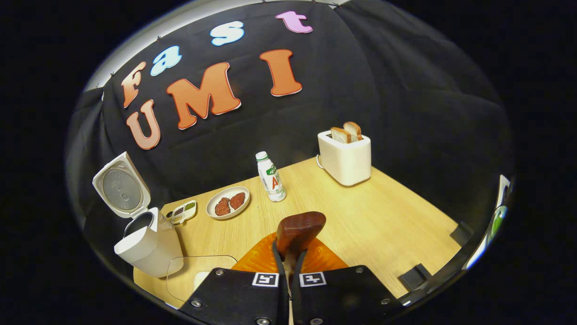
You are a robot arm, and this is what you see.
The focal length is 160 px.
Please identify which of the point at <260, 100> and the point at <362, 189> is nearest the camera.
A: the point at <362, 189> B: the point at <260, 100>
A
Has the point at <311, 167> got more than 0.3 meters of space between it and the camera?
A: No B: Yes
B
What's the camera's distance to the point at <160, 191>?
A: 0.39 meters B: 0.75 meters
B
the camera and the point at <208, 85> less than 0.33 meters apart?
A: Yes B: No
B
